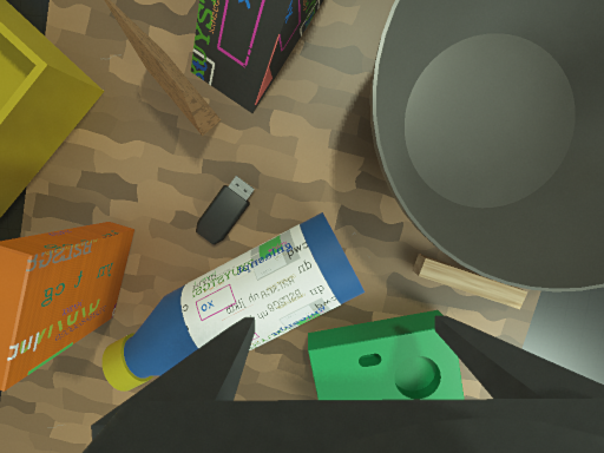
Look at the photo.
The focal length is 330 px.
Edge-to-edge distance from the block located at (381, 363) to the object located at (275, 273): 1.9 centimeters
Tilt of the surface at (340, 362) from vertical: 90 degrees
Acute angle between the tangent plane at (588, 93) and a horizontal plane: 50 degrees
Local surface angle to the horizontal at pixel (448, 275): 0 degrees
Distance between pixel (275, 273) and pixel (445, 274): 10.8 centimeters
